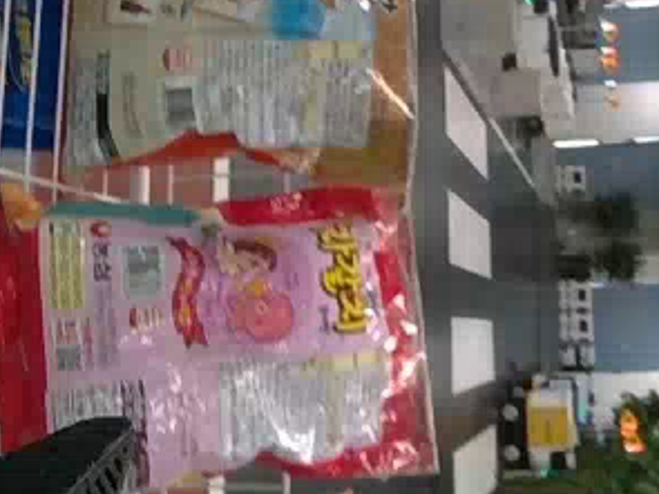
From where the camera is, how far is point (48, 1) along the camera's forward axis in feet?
1.809

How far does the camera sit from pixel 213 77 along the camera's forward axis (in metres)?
0.468

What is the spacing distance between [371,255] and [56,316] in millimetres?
168

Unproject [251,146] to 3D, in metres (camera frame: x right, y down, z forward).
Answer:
(-0.040, -0.054, 0.481)

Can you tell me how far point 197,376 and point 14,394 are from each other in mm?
85

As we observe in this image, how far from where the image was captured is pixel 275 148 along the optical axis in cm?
48.3

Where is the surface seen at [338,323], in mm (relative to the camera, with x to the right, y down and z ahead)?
(6, 41, 487)

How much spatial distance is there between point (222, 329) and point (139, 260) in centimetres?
5.3

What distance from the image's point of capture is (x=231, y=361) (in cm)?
45.9

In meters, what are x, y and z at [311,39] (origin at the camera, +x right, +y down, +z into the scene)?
(-0.009, -0.109, 0.462)

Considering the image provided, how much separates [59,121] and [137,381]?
19.5 cm

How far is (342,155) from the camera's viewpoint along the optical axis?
1.592 feet

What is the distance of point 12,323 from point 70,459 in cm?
32.3

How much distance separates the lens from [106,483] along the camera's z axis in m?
0.152

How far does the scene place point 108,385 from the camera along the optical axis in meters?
0.442

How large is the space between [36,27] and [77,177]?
0.322 feet

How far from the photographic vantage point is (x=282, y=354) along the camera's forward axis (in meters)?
0.469

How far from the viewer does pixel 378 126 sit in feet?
1.551
